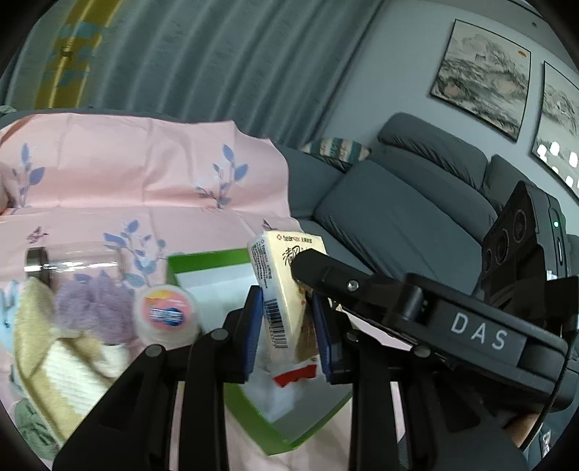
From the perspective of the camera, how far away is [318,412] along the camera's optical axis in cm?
21.9

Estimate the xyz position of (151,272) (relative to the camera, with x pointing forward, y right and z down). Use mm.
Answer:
(306, -224, 57)

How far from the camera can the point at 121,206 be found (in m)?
0.408

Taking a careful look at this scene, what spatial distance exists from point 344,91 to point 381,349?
1.579 m

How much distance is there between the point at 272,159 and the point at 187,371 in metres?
0.708

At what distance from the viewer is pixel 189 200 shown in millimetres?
537

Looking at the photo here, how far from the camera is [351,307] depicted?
0.292ft

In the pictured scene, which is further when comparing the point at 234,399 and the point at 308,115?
the point at 308,115

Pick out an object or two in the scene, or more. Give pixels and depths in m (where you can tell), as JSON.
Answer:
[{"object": "red-and-white packet", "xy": [295, 374], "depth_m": 0.256}, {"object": "beige striped towel", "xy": [61, 358]}, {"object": "fluffy lavender cloth", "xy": [94, 311]}, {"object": "shallow green cardboard box", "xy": [203, 258], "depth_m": 0.303}, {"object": "pink leaf-printed cloth", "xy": [126, 163], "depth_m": 0.398}, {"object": "round white tub", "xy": [164, 315], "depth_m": 0.157}]

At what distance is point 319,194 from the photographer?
902 millimetres

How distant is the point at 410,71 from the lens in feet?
3.040

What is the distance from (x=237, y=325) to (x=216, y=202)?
1.825ft

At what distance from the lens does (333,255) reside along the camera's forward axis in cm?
68.7

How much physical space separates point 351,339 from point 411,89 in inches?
56.97

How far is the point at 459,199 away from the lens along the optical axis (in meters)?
0.683

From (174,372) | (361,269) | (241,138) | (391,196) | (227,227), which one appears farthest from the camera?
(391,196)

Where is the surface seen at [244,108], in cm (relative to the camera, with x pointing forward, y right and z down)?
(96.7, -23.2, -64.9)
